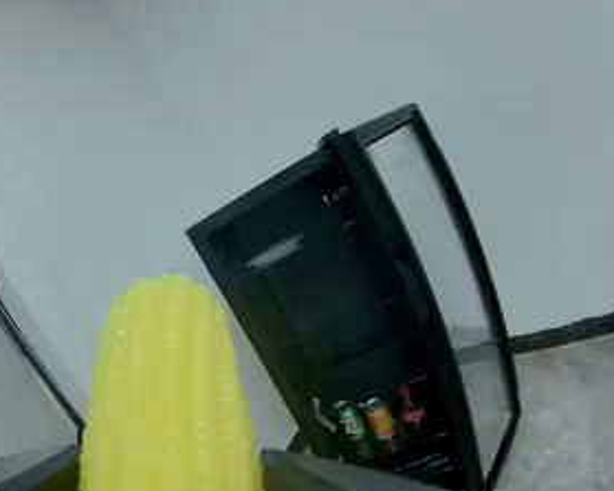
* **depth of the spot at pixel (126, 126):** 119 cm
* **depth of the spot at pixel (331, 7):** 113 cm
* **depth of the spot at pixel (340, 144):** 66 cm
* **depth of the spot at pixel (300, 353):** 101 cm
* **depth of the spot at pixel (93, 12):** 130 cm
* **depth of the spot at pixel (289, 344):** 94 cm
